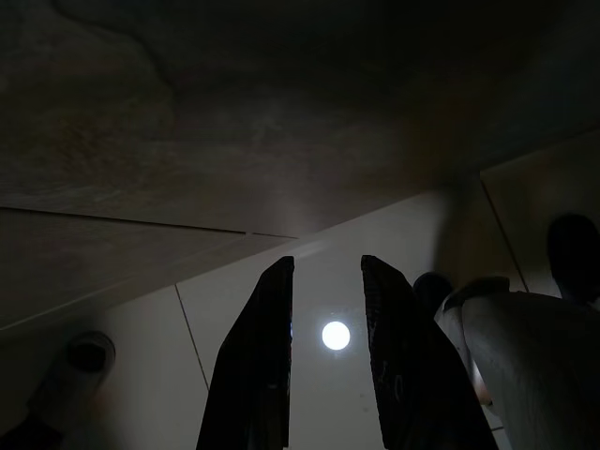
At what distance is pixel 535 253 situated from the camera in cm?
59.7

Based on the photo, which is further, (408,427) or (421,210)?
(421,210)

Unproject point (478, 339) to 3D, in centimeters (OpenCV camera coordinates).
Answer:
(11.9, 7.3, 24.6)

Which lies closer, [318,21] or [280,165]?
[318,21]

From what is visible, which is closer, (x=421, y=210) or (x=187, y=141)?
(x=187, y=141)

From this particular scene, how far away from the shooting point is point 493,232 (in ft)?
1.99

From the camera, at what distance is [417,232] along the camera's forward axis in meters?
0.63

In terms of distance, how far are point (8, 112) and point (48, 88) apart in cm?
1.1

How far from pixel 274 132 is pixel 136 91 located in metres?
0.05

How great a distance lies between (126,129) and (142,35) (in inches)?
1.34

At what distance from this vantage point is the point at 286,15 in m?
0.07

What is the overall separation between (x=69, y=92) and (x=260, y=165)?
3.45 inches

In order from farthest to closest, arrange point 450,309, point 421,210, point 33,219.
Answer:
1. point 421,210
2. point 450,309
3. point 33,219

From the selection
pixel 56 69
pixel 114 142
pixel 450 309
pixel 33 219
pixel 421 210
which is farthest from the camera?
pixel 421 210

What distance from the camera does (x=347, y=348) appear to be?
2.128 ft

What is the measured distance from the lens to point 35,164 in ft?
0.30

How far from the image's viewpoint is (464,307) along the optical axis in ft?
0.97

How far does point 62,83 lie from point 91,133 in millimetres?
21

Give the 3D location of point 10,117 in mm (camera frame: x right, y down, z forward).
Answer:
(-57, -22, 72)

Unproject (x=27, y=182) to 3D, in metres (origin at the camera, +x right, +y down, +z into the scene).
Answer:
(-0.074, -0.013, 0.100)

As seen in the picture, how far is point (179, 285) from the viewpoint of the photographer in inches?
28.00

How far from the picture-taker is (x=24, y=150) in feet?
0.28
